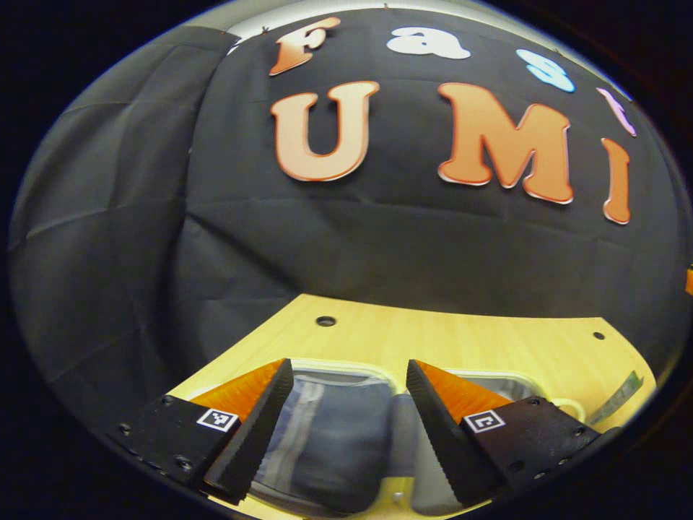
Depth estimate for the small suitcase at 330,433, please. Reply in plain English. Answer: 0.217 m, roughly.
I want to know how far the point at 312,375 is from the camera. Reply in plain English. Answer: Somewhere near 0.323 m.
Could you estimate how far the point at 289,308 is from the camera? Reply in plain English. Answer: Approximately 0.679 m.
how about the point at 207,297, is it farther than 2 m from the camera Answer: No.
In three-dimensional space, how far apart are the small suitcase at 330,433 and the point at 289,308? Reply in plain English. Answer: 0.495 m
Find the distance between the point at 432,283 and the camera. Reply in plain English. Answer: 0.611 m from the camera.
